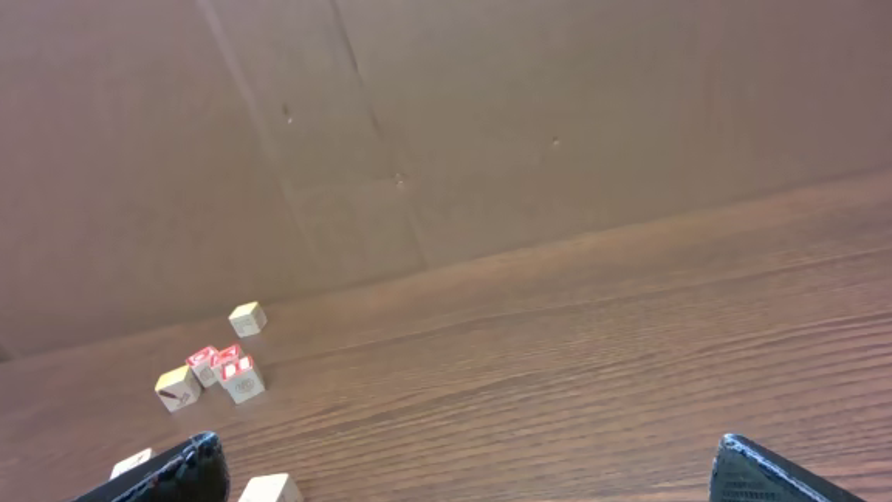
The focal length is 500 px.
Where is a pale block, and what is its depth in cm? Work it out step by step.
Location: (177, 388)
Opposite edges: (169, 372), (186, 405)
Apparent span = sqrt((186 - 169)^2 + (405 - 372)^2) = 37 px
Actual span: about 3.8 cm
Depth = focal length * actual span / apparent span = 500 * 3.8 / 37 = 51.4 cm
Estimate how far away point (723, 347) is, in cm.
36.8
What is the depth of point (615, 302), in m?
0.462
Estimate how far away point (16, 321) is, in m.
0.818
